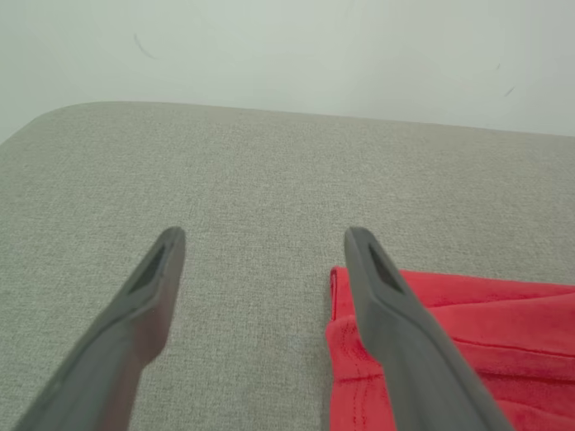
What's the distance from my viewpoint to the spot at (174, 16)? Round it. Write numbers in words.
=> fifty-six centimetres
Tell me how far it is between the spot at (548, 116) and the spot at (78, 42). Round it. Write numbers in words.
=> seventy-five centimetres
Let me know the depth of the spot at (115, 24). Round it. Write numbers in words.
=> fifty-six centimetres
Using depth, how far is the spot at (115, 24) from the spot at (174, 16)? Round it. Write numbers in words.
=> nine centimetres
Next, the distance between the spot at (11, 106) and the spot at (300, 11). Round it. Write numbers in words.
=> fifty centimetres
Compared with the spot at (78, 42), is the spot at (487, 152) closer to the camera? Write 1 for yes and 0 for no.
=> 1
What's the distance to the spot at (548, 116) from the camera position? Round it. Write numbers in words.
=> sixty-six centimetres
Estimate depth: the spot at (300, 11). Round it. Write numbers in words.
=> fifty-five centimetres
